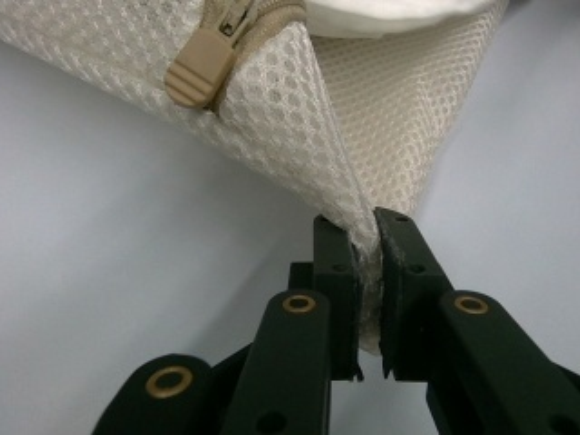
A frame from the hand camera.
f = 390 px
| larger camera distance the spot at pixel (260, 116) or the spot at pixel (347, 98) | the spot at pixel (347, 98) |
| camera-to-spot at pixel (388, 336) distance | 8.3 centimeters |
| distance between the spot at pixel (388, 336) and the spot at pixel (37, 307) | 12.0 centimeters |
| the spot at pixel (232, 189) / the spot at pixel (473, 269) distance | 10.4 centimeters |
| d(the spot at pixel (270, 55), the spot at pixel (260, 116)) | 1.4 centimeters |
